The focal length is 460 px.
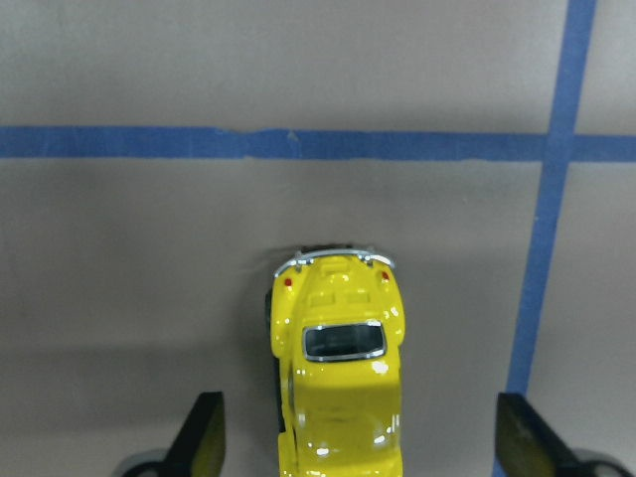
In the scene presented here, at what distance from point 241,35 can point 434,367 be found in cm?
14.7

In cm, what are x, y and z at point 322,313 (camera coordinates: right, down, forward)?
(0.1, 2.3, 14.6)

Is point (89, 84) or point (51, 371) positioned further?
point (51, 371)

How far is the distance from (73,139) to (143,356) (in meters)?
0.084

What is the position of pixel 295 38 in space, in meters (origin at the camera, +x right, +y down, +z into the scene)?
(-0.008, -0.065, 0.148)

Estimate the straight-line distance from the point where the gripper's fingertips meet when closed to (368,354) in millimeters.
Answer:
27

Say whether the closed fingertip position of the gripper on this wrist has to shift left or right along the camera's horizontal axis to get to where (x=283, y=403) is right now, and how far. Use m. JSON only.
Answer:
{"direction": "left", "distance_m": 0.025}

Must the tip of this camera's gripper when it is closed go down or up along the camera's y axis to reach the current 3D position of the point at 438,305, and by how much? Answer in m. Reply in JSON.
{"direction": "up", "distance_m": 0.031}

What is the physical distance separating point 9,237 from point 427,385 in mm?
170

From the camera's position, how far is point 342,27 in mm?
149

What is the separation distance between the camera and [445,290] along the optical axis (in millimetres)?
183

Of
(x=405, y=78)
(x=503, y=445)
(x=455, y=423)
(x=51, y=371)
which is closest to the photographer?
(x=503, y=445)

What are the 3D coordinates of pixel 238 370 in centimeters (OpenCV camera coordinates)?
(-3.3, 5.2, 18.5)

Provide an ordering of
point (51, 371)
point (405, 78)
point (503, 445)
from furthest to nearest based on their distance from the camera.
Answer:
point (51, 371) > point (405, 78) > point (503, 445)

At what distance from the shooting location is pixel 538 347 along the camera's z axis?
19.7 cm

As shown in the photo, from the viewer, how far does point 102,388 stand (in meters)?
0.181

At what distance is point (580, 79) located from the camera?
16.2 cm

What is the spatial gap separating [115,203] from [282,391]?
8.6cm

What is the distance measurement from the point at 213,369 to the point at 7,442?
8.9 centimetres

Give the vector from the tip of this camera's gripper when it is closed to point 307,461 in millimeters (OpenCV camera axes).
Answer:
(-17, 14, -11)

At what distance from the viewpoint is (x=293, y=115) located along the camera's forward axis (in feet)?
0.511

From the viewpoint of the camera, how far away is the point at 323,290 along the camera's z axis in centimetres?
15.0

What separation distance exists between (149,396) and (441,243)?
0.427 feet

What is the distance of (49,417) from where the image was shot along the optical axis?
7.18 inches

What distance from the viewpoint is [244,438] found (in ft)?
0.642

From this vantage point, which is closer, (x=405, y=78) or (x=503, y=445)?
(x=503, y=445)
